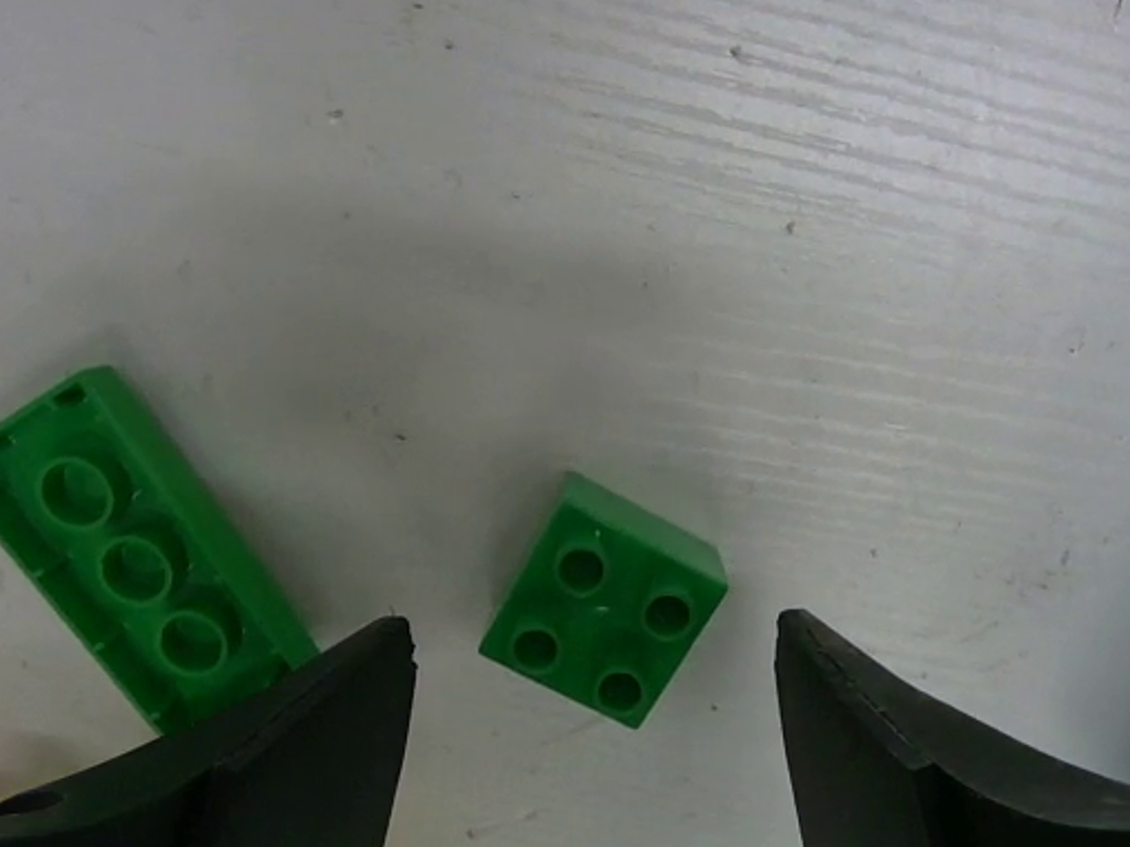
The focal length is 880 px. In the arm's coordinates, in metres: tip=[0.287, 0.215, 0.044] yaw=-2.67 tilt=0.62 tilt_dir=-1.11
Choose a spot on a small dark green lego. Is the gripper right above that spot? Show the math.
Small dark green lego: at (617, 590)
Spot straight below the gripper: (594, 633)
Gap right in the image ≈ 0.005 m
Gap up in the image ≈ 0.009 m
Image right, in the arm's axes = (cos(yaw), sin(yaw)) = (cos(-2.67), sin(-2.67)) = (-0.891, -0.454)
Image up, in the arm's axes = (-sin(yaw), cos(yaw)) = (0.454, -0.891)
Move = gap right · image right + gap up · image up = 0.005 · (-0.891, -0.454) + 0.009 · (0.454, -0.891) = (0.000, -0.010) m
New position = tip + move = (0.287, 0.215) + (0.000, -0.010) = (0.287, 0.205) m
Length of the move = √(0.000² + (-0.010)²) = 0.010 m
Lined up (within 0.02 m)? 0.010 < 0.02, so yes
